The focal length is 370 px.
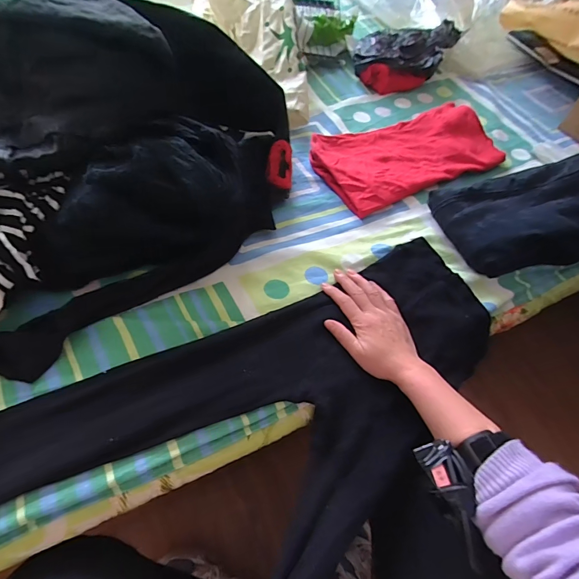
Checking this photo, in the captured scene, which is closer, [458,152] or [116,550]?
[116,550]

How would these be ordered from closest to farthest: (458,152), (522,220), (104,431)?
(104,431), (522,220), (458,152)

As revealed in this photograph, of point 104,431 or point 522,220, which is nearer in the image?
point 104,431

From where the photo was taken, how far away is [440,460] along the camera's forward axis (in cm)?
37.3

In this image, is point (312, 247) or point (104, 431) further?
point (312, 247)

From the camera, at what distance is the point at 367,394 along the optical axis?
451 millimetres

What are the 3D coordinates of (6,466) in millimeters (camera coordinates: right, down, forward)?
(-269, 169, 350)

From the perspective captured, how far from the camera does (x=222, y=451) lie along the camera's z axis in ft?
1.375

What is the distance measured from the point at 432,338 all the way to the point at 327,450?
210mm

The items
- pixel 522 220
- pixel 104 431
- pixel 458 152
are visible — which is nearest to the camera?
pixel 104 431

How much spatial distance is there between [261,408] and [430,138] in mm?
599

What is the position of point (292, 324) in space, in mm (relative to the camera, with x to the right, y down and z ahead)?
(4, 45, 472)

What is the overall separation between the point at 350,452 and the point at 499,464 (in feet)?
0.507

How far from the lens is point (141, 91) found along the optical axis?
44.7 centimetres

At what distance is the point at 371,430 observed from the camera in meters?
0.440

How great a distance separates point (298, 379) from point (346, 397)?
0.064m

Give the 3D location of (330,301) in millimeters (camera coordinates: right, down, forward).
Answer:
(57, 16, 511)

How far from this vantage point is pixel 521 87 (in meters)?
0.845

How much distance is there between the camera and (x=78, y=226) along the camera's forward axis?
1.360ft

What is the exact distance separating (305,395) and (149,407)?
0.569ft

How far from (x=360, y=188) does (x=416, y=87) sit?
0.378 m

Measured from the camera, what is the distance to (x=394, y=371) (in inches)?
17.65

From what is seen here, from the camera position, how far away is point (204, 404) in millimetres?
405
